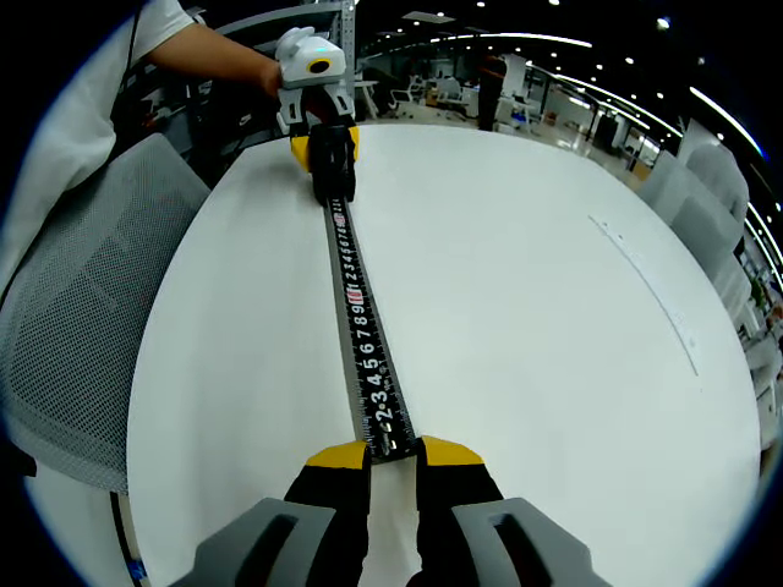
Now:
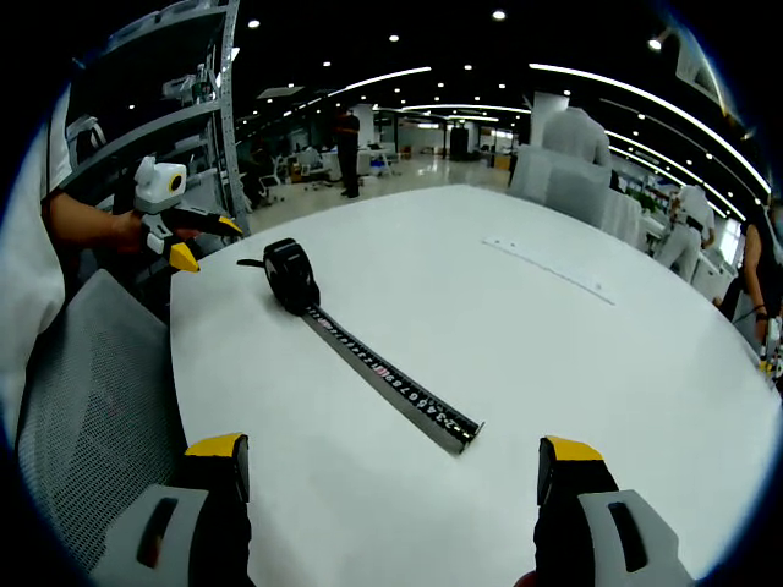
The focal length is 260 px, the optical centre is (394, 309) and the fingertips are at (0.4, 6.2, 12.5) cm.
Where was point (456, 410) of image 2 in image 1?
[404, 401]
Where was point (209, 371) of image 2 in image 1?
[213, 241]
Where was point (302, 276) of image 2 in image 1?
[340, 165]
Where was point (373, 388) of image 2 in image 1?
[335, 313]
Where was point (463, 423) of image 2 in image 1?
[399, 424]
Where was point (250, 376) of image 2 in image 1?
[239, 254]
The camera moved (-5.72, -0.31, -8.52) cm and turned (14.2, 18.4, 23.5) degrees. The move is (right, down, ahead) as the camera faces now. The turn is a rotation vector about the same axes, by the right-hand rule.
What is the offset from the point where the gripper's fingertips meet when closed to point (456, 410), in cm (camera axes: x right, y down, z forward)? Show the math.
In image 1: (404, 401)
Lens distortion: small
With the camera's turn undone = (404, 401) rotated by (-14.2, -18.4, -23.5) degrees = (373, 487)
Shift in x = 373 - 456 = -83 px
Pixels from centre = 373 - 394 = -21 px
Depth = (focal length * move right - pixels from centre * move ahead) / shift = (260 * (-5.72) - (-21) * (-8.52)) / (-83) = (-1487.2 - 178.92) / (-83) = -1666.12 / (-83) = 20.1 cm
Right of the camera: about 5.2 cm
Down from the camera: about 8.4 cm
Offset = (right, down, depth) - fingertips = (5.2, 8.4, 20.1) - (0.4, 6.2, 12.5) = (4.8, 2.2, 7.6) cm
Between the fingers? no
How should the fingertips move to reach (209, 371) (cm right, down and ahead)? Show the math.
In image 1: (213, 241)
Lens distortion: too large to triangulate
Estimated depth: about 24.2 cm
Right of the camera: about -21.7 cm
Down from the camera: about 7.2 cm
Offset = (right, down, depth) - fingertips = (-21.7, 7.2, 24.2) - (0.4, 6.2, 12.5) = (-22.1, 1.0, 11.7) cm
Between the fingers? no
